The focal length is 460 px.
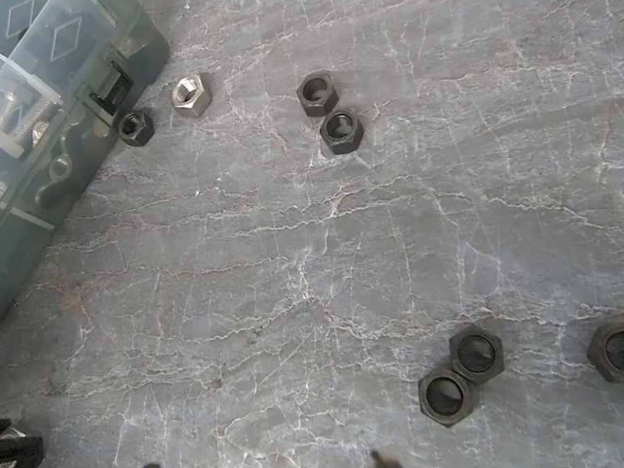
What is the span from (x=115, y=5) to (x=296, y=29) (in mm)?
127

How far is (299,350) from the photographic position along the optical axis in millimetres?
237

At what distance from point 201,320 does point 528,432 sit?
16.2 centimetres

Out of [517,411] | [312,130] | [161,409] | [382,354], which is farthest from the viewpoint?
[312,130]

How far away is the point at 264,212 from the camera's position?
266 millimetres

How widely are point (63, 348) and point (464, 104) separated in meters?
0.269

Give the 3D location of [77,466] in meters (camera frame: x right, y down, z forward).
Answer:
(-0.132, 0.122, 0.251)

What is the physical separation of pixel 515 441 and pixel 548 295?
0.196ft

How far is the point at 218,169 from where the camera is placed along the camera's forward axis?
0.285m

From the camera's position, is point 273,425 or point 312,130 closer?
point 273,425

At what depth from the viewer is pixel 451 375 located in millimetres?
205

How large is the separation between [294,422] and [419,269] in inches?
3.61

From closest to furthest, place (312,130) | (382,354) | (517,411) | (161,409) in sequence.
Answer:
1. (517,411)
2. (382,354)
3. (161,409)
4. (312,130)

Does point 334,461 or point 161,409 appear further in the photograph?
point 161,409

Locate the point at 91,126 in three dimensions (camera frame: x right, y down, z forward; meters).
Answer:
(-0.144, -0.066, 0.289)

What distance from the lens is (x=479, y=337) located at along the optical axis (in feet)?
0.682

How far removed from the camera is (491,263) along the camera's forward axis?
225mm

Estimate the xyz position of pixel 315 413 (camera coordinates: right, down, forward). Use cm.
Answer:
(0.1, 8.0, 22.6)

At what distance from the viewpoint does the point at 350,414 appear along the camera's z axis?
0.222 m

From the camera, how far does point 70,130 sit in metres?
0.278

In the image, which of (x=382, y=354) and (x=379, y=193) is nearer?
(x=382, y=354)

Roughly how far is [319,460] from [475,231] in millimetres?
124

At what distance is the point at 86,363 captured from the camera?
270 mm
